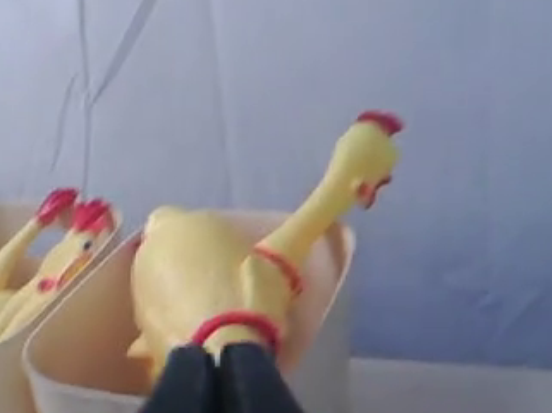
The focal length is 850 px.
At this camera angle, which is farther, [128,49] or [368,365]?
[128,49]

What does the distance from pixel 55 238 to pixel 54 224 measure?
0.018 m

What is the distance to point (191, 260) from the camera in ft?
1.628

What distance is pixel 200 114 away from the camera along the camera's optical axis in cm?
83.7

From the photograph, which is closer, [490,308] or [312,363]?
[312,363]

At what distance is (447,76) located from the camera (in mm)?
756

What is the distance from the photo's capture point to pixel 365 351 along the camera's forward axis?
899 millimetres

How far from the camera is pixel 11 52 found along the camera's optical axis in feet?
2.850

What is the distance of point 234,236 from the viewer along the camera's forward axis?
526 mm

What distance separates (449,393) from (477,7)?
12.58 inches

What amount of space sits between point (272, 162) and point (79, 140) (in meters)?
0.213

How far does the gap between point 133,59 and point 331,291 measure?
1.107 ft

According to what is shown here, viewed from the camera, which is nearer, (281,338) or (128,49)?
(281,338)

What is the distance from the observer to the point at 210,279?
48.3 cm

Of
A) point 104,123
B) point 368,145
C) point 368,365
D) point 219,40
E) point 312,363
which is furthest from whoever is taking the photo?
point 104,123

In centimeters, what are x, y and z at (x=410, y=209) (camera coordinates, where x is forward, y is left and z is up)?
(81.8, -12.7, -0.2)

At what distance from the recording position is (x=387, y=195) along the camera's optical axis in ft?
2.684

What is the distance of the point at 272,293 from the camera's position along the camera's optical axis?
49.5cm

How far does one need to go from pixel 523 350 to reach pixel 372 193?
287mm

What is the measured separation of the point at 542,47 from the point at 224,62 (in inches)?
11.16

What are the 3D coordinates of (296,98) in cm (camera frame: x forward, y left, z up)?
(80.2, -1.9, 10.2)

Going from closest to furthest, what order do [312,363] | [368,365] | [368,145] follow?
[312,363] < [368,145] < [368,365]

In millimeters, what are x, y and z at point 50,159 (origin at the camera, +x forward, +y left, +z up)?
(909, 246, 52)
